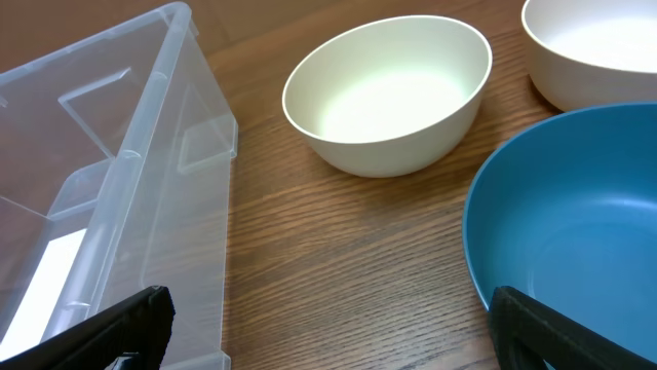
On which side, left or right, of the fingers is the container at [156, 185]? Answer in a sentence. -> In the photo, the container at [156, 185] is found to the left of the gripper.
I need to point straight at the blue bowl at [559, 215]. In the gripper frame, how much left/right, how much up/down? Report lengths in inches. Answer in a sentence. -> In the gripper frame, pointing the fingers straight at the blue bowl at [559, 215] calls for a shift of 5.9 in right and 1.4 in down.
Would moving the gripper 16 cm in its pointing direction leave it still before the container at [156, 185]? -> no
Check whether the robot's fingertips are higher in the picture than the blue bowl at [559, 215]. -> No.
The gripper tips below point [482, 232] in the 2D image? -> Yes.
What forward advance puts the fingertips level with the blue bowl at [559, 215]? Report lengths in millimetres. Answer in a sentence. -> The remaining forward travel before the fingers are even with the blue bowl at [559, 215] is 115 mm.
